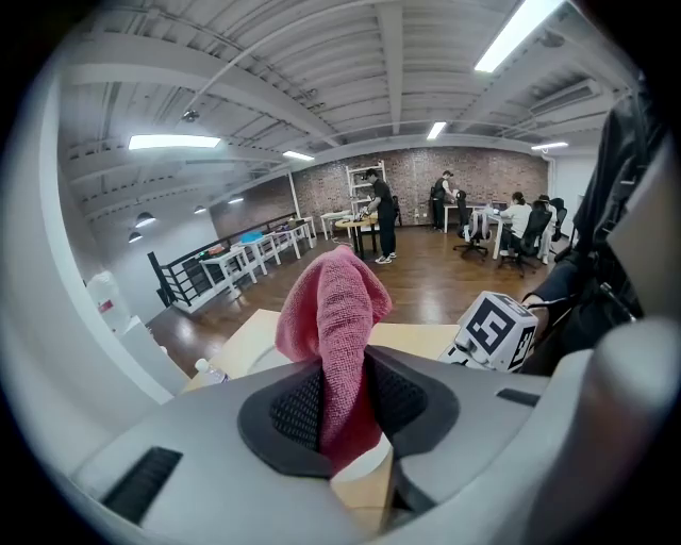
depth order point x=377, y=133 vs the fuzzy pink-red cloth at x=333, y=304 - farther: point x=377, y=133
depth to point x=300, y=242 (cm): 534
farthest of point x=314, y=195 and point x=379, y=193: point x=314, y=195
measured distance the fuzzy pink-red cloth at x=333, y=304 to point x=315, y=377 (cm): 4
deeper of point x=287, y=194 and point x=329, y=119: point x=287, y=194
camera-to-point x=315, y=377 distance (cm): 8
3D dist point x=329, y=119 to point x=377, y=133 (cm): 157
